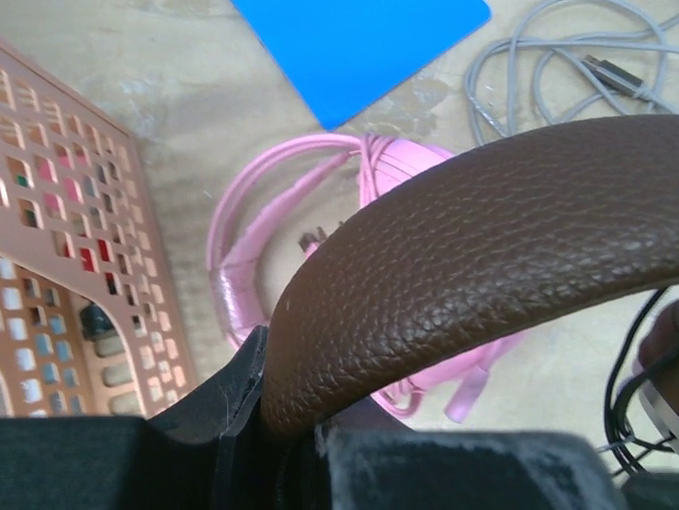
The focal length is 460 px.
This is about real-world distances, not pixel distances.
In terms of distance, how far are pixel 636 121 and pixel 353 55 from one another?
1.052 ft

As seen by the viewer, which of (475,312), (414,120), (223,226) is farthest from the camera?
(414,120)

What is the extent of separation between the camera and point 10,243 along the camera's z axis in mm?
188

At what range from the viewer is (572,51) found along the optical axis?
360mm

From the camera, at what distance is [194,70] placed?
0.365 metres

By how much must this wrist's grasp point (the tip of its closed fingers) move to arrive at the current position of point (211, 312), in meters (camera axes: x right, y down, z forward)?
(-0.085, 0.019, 0.203)

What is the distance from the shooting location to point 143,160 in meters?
0.360

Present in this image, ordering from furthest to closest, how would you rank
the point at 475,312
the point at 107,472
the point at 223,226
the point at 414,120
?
the point at 414,120 > the point at 223,226 > the point at 475,312 > the point at 107,472

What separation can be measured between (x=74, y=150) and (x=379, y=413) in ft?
0.859

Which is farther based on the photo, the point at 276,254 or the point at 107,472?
the point at 276,254

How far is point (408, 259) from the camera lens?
6.8 cm

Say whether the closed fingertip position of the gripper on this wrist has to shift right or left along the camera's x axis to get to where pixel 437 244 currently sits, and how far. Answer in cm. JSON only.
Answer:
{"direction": "right", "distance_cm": 2.9}

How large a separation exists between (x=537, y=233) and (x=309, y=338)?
0.037 m

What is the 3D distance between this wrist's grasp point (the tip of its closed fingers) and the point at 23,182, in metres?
0.167

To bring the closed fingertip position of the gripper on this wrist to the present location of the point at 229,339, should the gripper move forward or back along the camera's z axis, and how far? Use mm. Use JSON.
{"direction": "forward", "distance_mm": 169}

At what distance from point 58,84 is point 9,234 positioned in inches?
4.83

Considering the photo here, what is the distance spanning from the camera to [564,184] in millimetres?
65

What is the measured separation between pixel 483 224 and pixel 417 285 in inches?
0.50

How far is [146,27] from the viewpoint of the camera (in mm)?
368

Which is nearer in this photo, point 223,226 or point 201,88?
point 223,226

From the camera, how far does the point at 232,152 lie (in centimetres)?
36.0

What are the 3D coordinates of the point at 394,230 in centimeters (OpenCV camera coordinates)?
(0.9, -0.4, 7.3)

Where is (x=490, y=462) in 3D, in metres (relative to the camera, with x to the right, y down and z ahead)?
(0.010, 0.014, 0.032)

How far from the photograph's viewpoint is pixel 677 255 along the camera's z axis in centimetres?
5.8

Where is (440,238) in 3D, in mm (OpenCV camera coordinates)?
(15, -2, 68)

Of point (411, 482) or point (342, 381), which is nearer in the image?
point (411, 482)

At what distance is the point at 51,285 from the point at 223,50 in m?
0.228
